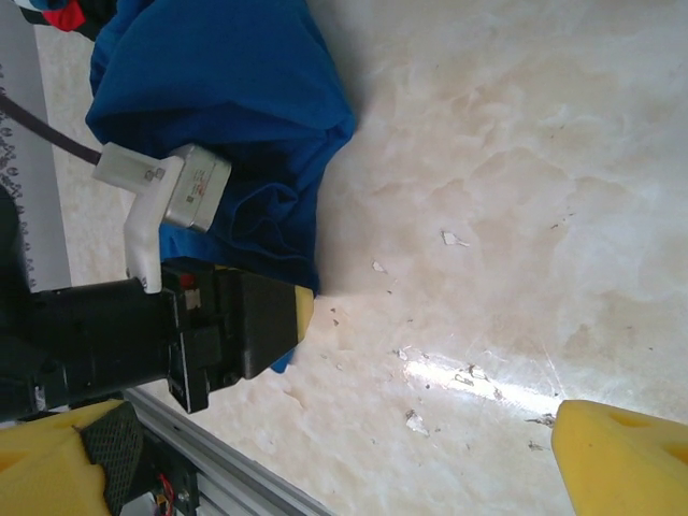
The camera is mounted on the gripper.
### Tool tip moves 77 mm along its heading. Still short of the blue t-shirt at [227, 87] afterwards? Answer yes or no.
Yes.

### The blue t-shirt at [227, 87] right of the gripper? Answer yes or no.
No.

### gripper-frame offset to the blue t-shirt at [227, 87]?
Left 58 mm, up 60 mm and forward 159 mm.

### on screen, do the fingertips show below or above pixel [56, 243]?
Below.

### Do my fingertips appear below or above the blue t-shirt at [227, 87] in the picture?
Below.

